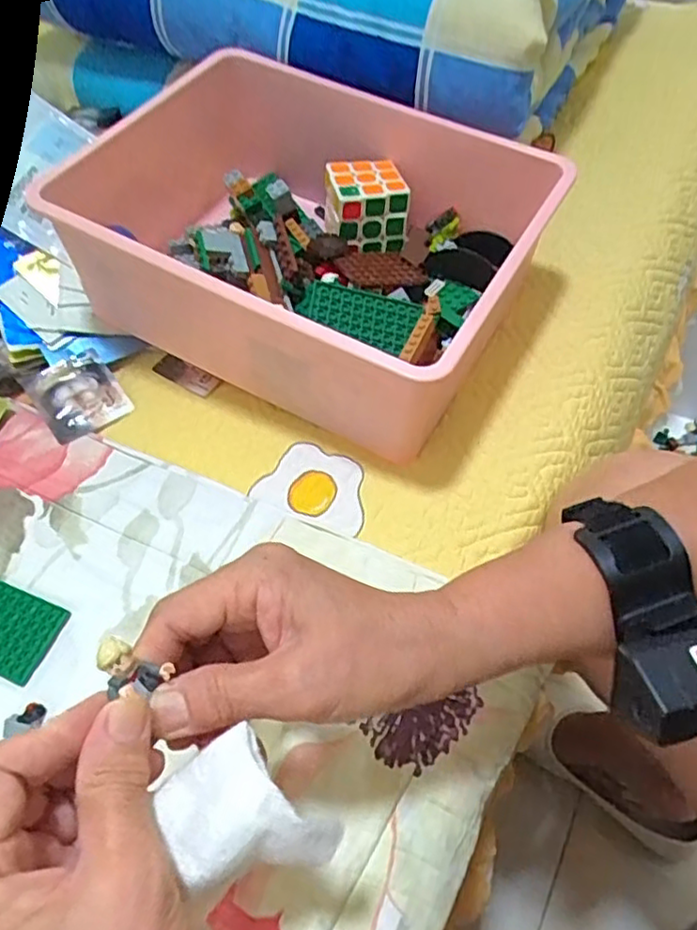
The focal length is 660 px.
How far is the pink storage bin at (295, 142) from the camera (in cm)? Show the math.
Edge pixels: (33, 181), (460, 386)
Actual size ≈ 36.3 cm
Size in the image = √((460 − 33)² + (386 − 181)²) = 474 px
Depth = focal length × actual size ÷ size in the image = 660 × 36.3 ÷ 474 = 50.5 cm
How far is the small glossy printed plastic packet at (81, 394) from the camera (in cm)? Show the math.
Edge pixels: (44, 419), (115, 377)
Actual size ≈ 6.3 cm
Size in the image = √((115 − 44)² + (419 − 377)²) = 82 px
Depth = focal length × actual size ÷ size in the image = 660 × 6.3 ÷ 82 = 50.7 cm
